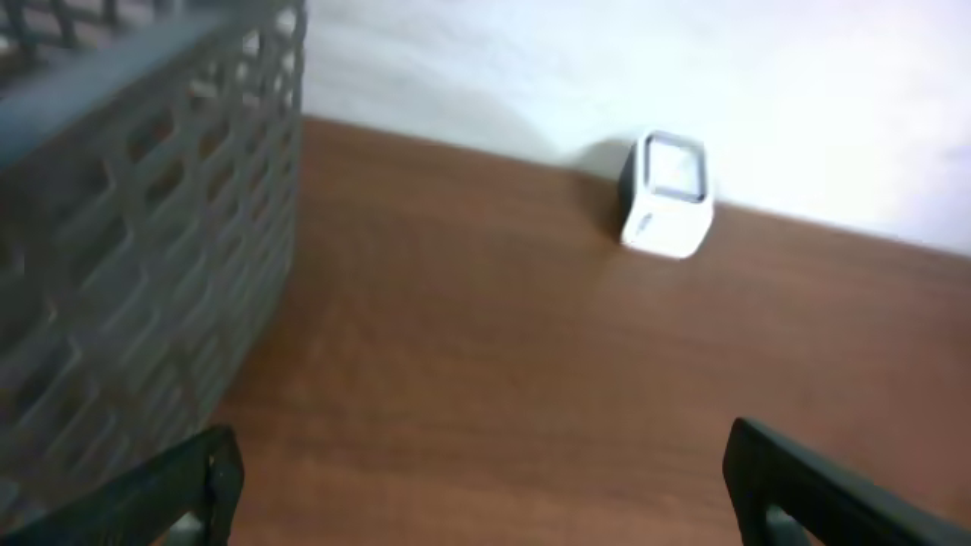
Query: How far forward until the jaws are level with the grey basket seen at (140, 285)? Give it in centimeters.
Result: 9.4
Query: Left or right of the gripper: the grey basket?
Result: left
